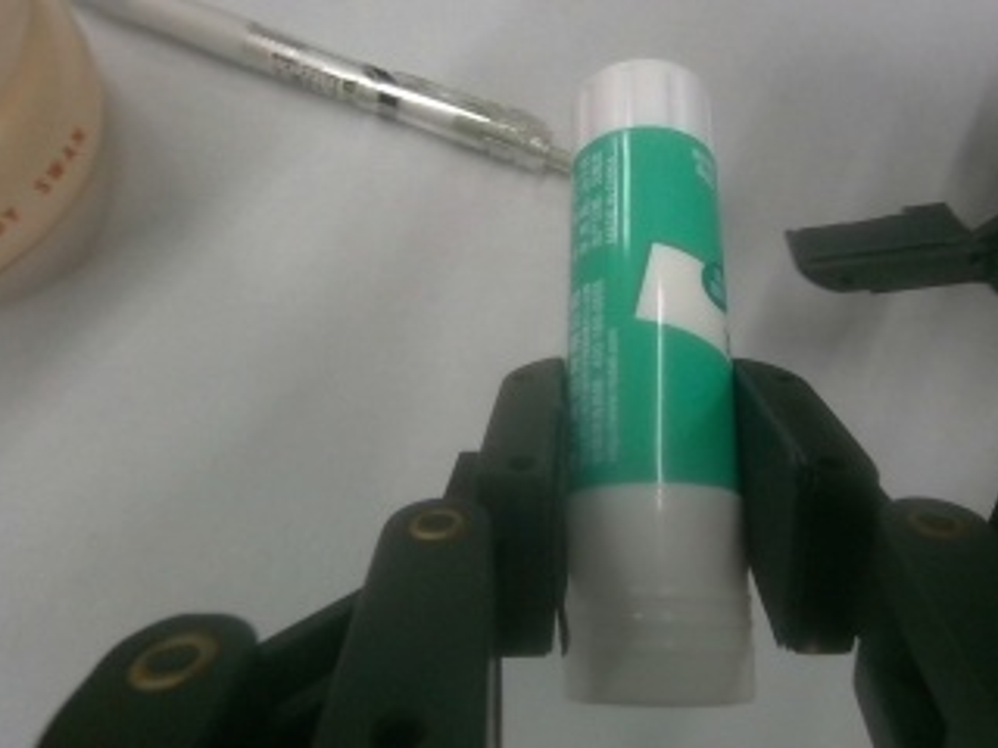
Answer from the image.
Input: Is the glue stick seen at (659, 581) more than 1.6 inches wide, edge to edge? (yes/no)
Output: No
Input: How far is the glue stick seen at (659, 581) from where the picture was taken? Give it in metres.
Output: 0.076
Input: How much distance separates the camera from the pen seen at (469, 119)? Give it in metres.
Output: 0.190
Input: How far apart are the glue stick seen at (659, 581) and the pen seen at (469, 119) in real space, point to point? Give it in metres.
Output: 0.154
